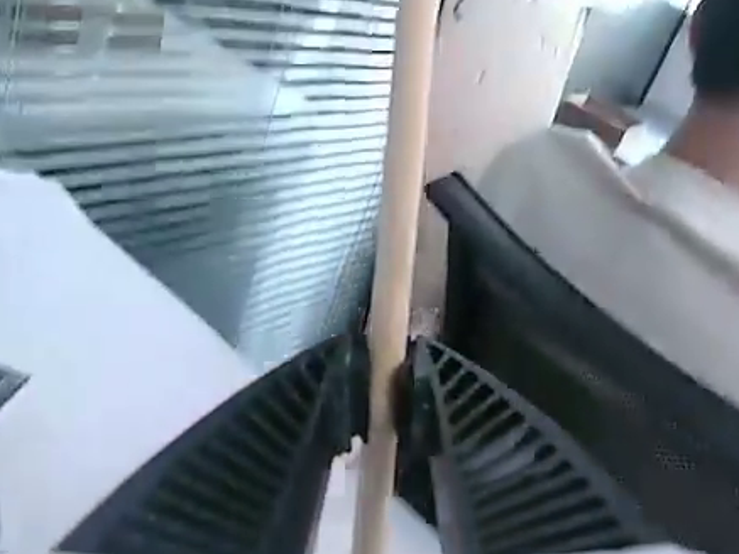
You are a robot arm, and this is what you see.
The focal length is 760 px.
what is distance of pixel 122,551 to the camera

~8.7 cm

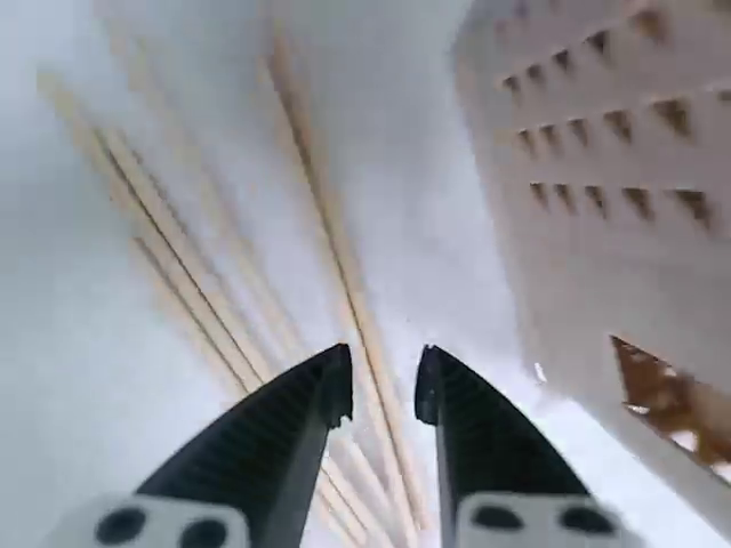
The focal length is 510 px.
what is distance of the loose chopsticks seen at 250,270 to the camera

~18.0 cm

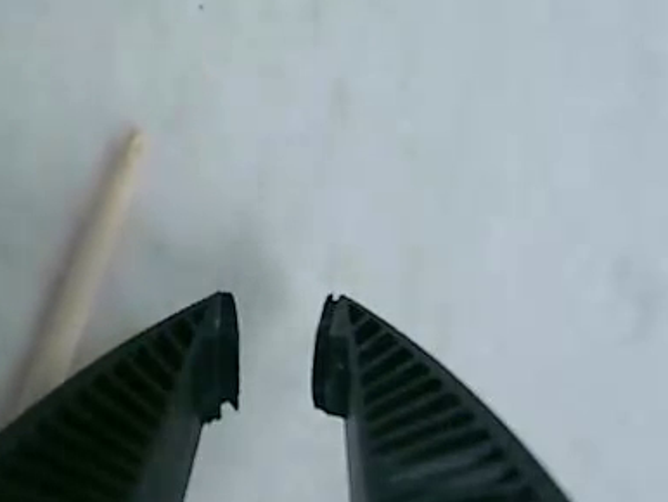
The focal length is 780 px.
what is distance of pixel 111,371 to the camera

~10.8 cm

